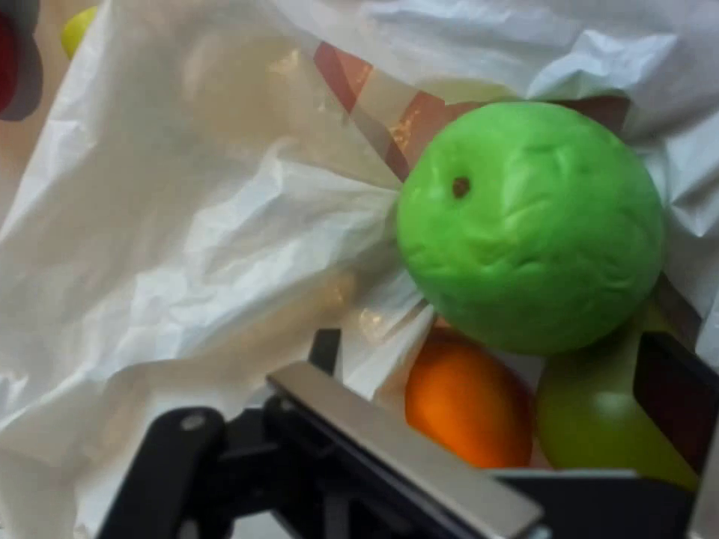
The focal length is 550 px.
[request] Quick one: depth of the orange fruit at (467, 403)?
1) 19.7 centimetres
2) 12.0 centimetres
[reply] 1
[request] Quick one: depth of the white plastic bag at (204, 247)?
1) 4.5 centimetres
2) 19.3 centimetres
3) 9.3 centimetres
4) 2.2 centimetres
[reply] 2
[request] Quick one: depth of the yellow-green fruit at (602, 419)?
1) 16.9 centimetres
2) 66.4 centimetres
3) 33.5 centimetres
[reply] 1
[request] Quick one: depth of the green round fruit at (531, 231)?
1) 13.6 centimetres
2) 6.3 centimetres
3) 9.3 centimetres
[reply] 1
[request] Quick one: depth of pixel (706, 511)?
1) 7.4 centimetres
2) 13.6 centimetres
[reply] 1
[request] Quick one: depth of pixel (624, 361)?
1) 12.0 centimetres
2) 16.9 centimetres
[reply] 2
